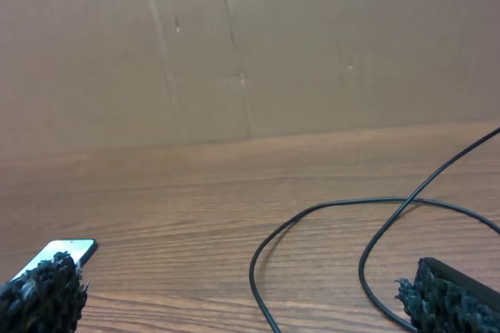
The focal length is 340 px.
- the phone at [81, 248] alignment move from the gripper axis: left by 0.22 meters; down by 0.22 meters
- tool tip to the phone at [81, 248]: 0.40 meters
